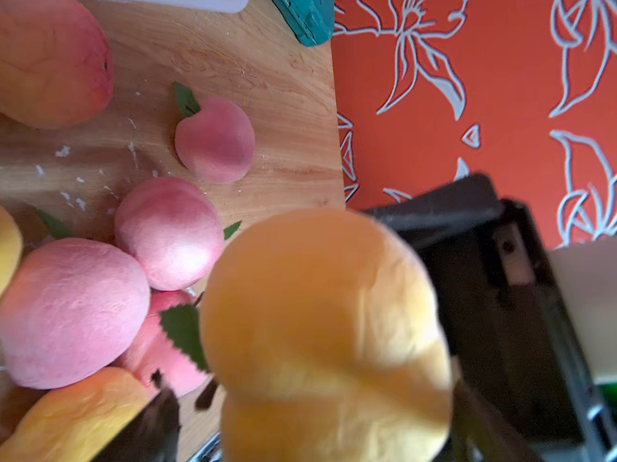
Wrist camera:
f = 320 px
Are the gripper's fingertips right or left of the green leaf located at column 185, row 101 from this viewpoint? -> right
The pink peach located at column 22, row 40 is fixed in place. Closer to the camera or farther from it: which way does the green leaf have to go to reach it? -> closer
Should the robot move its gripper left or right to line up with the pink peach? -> left
